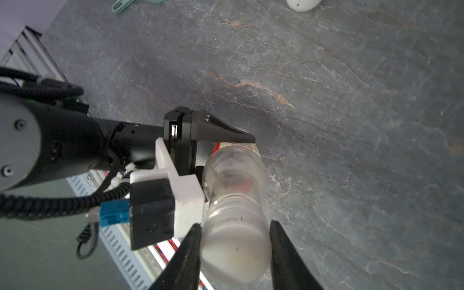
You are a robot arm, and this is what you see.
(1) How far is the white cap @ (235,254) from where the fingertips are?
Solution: 0.013m
